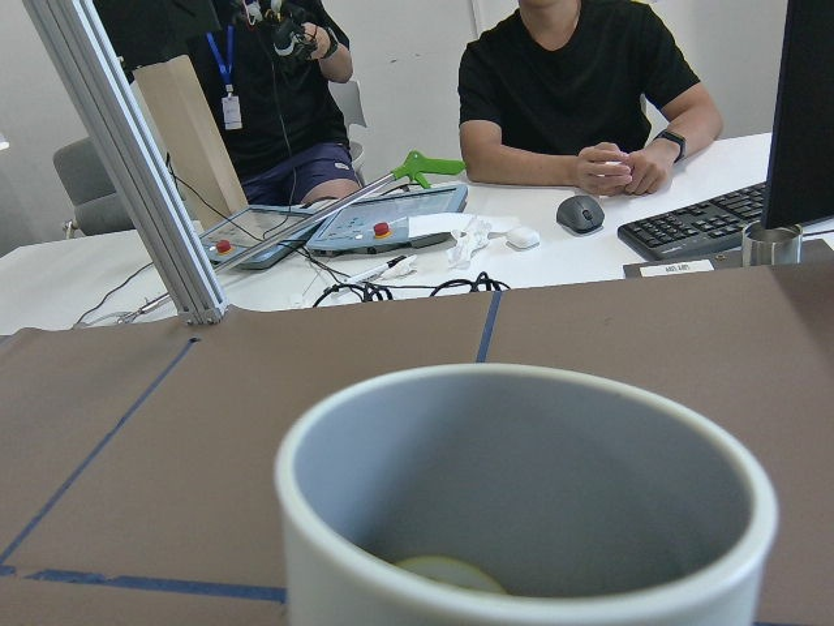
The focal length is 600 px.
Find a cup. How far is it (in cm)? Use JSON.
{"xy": [554, 496], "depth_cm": 14.8}
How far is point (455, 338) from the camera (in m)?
0.654
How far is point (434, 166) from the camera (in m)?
1.283
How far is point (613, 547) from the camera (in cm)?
14.0
